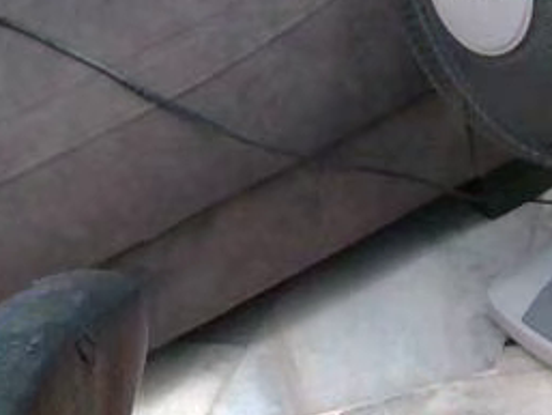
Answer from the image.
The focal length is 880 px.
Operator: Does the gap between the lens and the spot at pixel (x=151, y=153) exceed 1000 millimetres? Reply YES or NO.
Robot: NO
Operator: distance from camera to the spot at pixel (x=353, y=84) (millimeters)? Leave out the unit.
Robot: 792
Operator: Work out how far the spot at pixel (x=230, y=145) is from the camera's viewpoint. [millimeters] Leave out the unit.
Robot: 769
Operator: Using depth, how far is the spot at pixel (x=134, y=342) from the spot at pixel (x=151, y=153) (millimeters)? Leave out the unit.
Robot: 655
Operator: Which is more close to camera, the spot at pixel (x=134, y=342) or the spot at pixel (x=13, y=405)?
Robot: spot at pixel (x=13, y=405)
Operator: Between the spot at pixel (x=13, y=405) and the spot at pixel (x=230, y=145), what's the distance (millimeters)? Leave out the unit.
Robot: 705
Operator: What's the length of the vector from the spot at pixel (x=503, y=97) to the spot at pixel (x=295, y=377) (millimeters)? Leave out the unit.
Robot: 399
